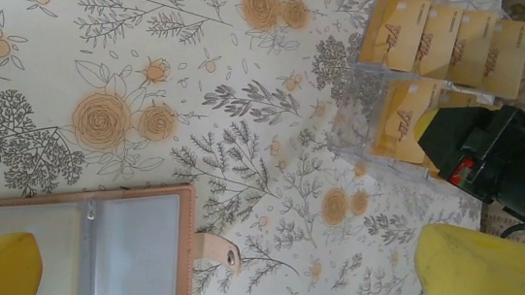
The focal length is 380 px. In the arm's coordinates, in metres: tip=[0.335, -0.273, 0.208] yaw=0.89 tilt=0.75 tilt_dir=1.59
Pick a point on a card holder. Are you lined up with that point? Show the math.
Card holder: pixel (117, 249)
Where the gripper would land, going straight down: (59, 164)
Error right in the picture: about 0.034 m
Error up in the picture: about -0.061 m
Picture right, in the arm's axes = (cos(yaw), sin(yaw)) = (cos(0.89), sin(0.89)) = (0.629, 0.777)
Picture up, in the arm's axes = (-sin(yaw), cos(yaw)) = (-0.777, 0.629)
Move = error right * picture right + error up * picture up = 0.034 * (0.629, 0.777) + (-0.061) * (-0.777, 0.629) = (0.069, -0.012) m
New position = tip + move = (0.335, -0.273) + (0.069, -0.012) = (0.404, -0.285) m
Length of the move = sqrt(0.069^2 + (-0.012)^2) = 0.070 m
Lined up (within 0.02 m)? 0.070 >= 0.02, so no
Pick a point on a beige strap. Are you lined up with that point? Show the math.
Beige strap: pixel (211, 246)
Where the gripper would land, going straight down: (59, 164)
Error right in the picture: about 0.111 m
Error up in the picture: about -0.075 m
Picture right, in the arm's axes = (cos(yaw), sin(yaw)) = (cos(0.89), sin(0.89)) = (0.629, 0.777)
Picture up, in the arm's axes = (-sin(yaw), cos(yaw)) = (-0.777, 0.629)
Move = error right * picture right + error up * picture up = 0.111 * (0.629, 0.777) + (-0.075) * (-0.777, 0.629) = (0.128, 0.039) m
New position = tip + move = (0.335, -0.273) + (0.128, 0.039) = (0.463, -0.234) m
Length of the move = sqrt(0.128^2 + 0.039^2) = 0.134 m
Lined up (within 0.02 m)? 0.134 >= 0.02, so no
